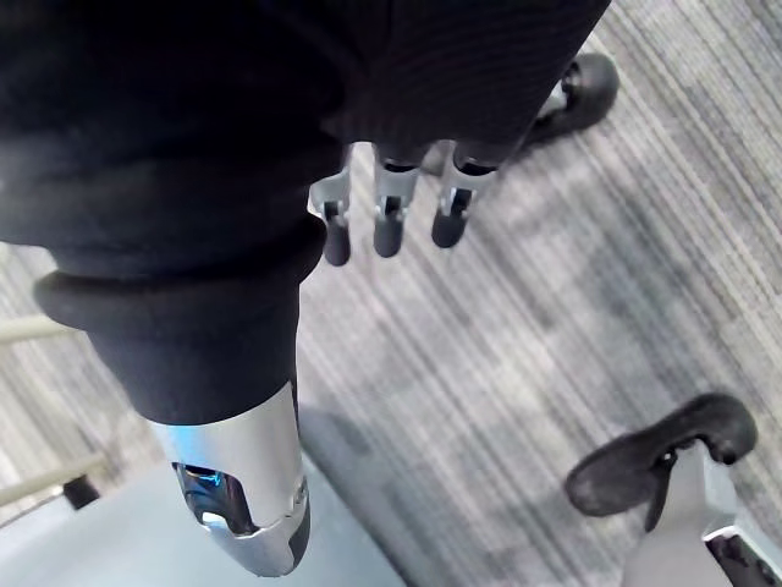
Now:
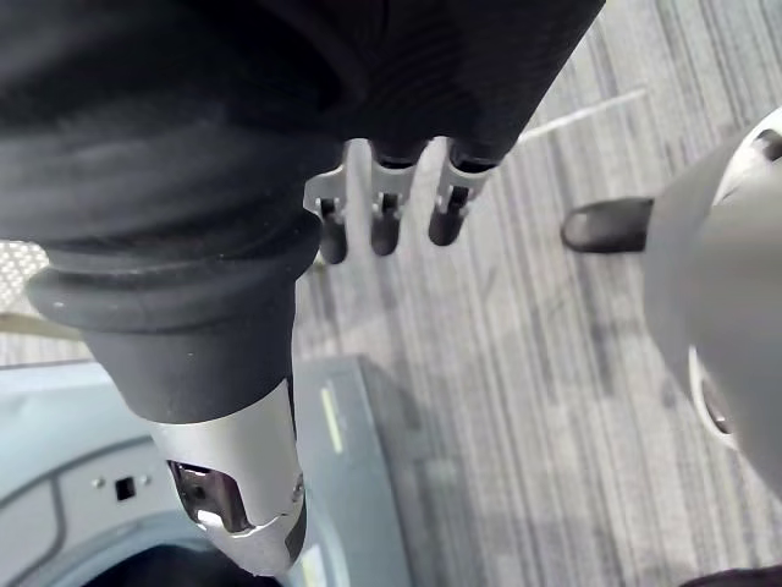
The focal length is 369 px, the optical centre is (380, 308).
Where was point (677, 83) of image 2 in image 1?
out of view
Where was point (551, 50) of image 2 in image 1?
on the gripper
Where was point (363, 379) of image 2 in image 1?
hidden
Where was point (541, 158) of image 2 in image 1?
hidden
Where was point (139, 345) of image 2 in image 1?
on the gripper
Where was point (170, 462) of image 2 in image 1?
on the gripper
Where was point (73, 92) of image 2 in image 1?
on the gripper
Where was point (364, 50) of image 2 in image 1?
on the gripper
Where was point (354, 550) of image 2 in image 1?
out of view
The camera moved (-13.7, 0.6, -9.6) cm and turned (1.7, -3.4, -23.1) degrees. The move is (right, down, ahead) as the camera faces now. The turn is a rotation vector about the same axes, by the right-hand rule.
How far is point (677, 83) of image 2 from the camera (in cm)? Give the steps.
In image 1: out of view, so can't triangulate
Estimated depth ~ 50.3 cm
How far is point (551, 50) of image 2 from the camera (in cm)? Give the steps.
In image 1: it moves with the camera, so can't triangulate
Estimated depth ~ 6.9 cm
